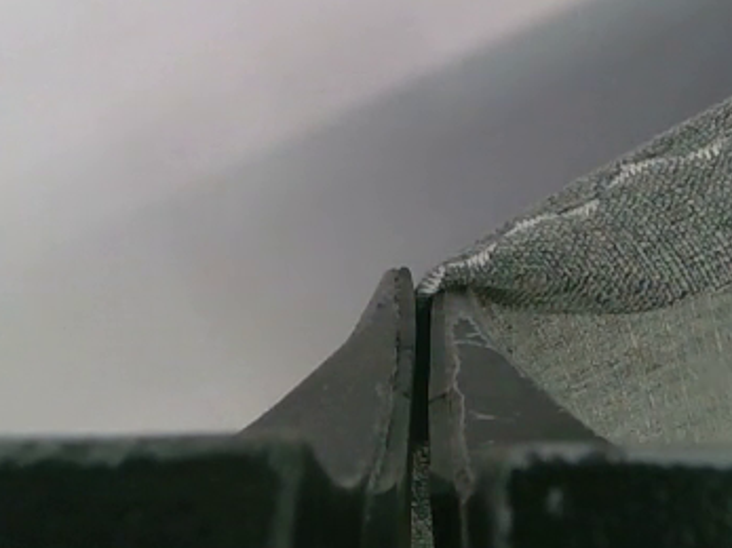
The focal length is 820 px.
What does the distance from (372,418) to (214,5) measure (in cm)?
24.9

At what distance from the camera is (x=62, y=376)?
410 millimetres

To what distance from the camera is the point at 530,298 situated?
142mm

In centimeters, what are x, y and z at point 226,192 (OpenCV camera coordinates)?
(-5.9, -3.5, 35.7)

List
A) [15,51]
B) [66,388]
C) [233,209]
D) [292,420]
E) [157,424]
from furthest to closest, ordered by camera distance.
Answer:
1. [157,424]
2. [66,388]
3. [233,209]
4. [15,51]
5. [292,420]

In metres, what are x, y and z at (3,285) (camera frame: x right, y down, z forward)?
(-0.155, 0.004, 0.367)

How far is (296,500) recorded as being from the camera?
0.130 ft

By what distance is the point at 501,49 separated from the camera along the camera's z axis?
33.5 cm

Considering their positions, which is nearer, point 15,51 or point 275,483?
point 275,483

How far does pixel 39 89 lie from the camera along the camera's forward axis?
310 mm

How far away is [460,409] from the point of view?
0.087 metres

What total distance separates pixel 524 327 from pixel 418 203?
23.4 centimetres

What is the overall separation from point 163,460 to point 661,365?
0.180 meters

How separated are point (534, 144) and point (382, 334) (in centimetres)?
27.9

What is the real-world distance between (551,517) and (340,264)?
0.366 meters

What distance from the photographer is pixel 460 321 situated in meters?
0.117

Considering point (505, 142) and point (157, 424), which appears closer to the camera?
point (505, 142)

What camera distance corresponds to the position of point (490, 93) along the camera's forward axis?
0.349 metres

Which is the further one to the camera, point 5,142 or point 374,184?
point 374,184

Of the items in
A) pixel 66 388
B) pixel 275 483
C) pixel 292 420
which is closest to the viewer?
pixel 275 483

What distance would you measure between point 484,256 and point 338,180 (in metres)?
0.235

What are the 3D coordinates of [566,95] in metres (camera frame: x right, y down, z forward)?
(0.090, -0.080, 0.357)

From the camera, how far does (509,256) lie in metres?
0.135
